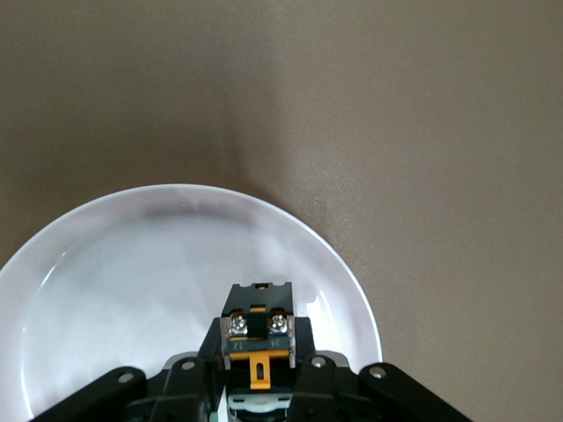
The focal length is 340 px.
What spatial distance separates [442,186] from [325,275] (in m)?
0.08

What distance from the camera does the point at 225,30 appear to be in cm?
15.5

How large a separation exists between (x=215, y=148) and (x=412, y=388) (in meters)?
0.12

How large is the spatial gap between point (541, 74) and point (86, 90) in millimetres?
221

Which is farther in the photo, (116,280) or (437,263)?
(437,263)

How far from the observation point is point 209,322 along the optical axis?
0.521 ft

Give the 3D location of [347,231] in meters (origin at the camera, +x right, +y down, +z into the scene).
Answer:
(0.032, 0.010, 0.170)

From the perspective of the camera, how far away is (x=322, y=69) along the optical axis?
6.33 inches

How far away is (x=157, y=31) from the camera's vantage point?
0.499ft

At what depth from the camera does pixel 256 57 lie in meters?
0.16

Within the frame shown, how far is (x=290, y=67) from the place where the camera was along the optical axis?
15.9cm

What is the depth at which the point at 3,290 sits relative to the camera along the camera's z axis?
14.5cm

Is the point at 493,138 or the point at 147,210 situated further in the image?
the point at 493,138

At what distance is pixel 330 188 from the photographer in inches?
6.58

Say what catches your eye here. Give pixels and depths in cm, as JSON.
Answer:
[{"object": "orange switch", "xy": [258, 329], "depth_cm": 13.2}]

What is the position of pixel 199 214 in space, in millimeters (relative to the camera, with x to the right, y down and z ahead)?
(-37, 1, 150)

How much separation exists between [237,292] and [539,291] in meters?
0.16
